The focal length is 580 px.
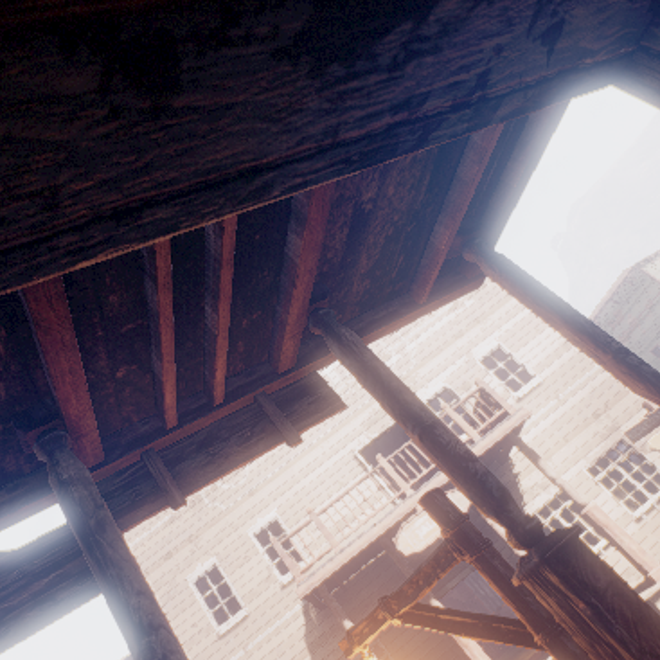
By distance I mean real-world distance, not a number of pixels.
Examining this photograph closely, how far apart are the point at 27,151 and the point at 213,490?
16.3m

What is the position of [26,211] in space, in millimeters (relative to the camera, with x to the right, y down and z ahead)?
(-316, -123, 564)

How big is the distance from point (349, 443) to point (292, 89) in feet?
52.2

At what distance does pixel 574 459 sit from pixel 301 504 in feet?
23.3

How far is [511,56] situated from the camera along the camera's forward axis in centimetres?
95

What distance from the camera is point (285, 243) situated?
3.63m

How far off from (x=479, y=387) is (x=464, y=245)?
8.86 metres

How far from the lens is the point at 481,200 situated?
4949 millimetres

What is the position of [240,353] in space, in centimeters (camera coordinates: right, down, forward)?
(-68, 18, 417)

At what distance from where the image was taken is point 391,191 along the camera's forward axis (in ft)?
13.2

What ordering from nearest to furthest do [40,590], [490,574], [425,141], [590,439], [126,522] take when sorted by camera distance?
[425,141]
[40,590]
[126,522]
[490,574]
[590,439]

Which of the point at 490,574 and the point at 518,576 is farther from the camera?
the point at 490,574

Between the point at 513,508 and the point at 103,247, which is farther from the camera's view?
the point at 513,508

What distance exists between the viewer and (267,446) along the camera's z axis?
4.04m

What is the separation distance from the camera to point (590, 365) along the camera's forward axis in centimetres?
1676

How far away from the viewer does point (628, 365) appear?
14.1ft

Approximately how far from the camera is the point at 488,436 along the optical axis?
12.6 metres

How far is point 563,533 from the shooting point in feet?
10.6

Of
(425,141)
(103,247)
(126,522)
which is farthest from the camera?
(126,522)

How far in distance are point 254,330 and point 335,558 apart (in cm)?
887

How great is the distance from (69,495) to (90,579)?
0.74 metres

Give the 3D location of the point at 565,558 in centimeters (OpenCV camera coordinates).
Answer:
(120, 119, 313)

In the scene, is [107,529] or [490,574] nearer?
[107,529]
